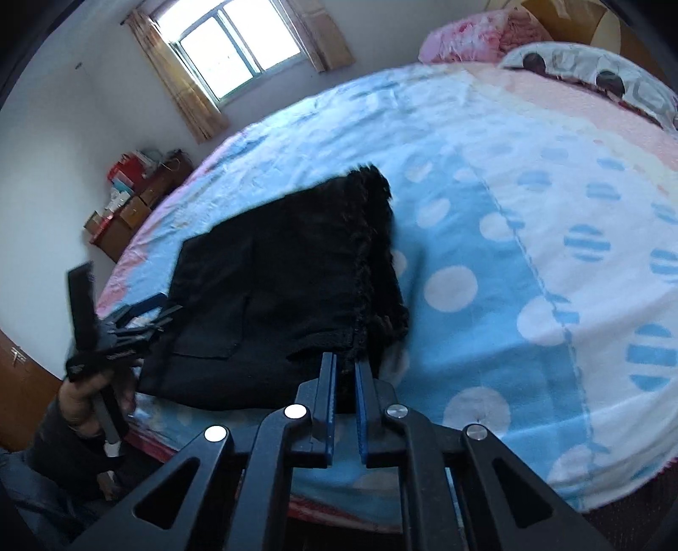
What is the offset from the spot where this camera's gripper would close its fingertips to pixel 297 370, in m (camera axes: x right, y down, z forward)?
(-0.027, 0.009, 0.014)

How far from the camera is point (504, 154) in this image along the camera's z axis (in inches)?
7.35

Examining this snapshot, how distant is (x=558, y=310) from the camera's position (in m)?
0.09

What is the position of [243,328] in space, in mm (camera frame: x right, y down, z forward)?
(-74, 27, 184)

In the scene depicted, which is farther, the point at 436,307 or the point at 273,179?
the point at 273,179

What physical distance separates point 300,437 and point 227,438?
0.02m

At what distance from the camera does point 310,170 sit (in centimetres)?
37.3

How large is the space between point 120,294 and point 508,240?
77.2 cm

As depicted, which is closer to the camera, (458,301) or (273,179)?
(458,301)

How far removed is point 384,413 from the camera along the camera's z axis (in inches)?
2.99

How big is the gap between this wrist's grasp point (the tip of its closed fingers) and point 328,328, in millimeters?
27

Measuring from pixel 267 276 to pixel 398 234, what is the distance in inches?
4.19

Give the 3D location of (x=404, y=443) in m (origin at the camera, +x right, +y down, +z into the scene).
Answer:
(0.019, 0.044, 0.066)

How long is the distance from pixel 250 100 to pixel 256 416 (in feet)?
8.48

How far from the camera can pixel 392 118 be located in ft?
1.32

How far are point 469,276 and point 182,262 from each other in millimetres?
309

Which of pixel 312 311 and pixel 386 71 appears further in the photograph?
pixel 386 71

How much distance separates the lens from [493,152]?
19.6 centimetres

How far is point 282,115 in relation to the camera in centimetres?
101.5

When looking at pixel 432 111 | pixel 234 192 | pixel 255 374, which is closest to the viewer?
pixel 255 374

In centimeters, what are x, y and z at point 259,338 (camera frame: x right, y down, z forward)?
(-5.6, 3.2, 17.1)

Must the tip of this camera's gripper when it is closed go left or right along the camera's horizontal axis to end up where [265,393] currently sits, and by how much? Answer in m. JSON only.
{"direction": "left", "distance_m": 0.047}

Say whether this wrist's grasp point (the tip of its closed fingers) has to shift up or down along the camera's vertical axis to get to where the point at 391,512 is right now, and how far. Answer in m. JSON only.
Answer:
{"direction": "down", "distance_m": 0.066}

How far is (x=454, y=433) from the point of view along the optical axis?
0.07 m

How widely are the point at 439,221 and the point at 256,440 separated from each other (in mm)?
175

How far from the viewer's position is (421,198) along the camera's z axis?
20.6 cm

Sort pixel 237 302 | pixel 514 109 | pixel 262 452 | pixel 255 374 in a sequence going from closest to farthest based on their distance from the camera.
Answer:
pixel 262 452, pixel 255 374, pixel 237 302, pixel 514 109
